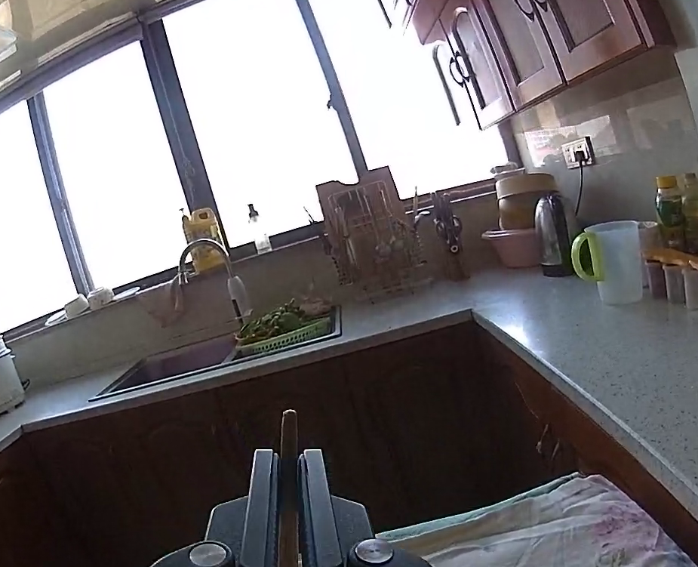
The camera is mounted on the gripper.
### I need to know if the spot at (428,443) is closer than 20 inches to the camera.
no

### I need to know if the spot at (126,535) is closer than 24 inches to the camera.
no

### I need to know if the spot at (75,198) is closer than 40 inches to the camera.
no

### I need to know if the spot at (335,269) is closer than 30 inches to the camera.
no

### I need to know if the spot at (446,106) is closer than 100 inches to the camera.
yes

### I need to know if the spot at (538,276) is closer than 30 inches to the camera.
no

